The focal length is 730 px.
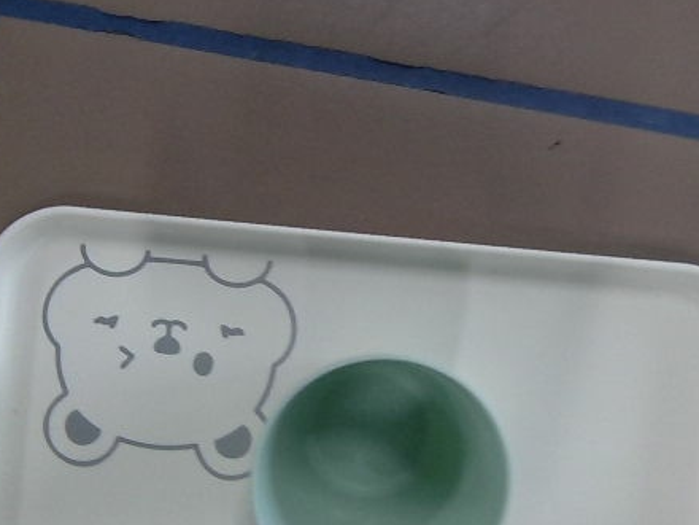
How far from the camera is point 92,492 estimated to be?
29.5cm

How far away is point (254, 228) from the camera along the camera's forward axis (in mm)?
297

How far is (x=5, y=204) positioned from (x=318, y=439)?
0.525ft

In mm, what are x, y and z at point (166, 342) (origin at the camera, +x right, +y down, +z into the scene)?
(-75, 33, 297)

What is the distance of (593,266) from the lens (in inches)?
11.78

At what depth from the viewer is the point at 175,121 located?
0.986 ft

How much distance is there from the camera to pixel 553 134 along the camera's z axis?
304 mm

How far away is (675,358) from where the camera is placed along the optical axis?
0.301 m

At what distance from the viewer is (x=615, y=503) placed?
0.300 m

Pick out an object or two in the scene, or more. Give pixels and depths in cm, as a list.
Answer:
- small mint-green tapered plastic cup [378,479]: 29.8 cm
- flat cream rectangular plastic tray [617,352]: 30.1 cm

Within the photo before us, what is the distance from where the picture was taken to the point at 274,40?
0.301m

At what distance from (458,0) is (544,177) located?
0.081 meters

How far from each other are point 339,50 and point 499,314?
126mm

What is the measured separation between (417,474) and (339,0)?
0.644ft

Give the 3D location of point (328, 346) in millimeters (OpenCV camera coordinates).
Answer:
(-9, 34, 299)
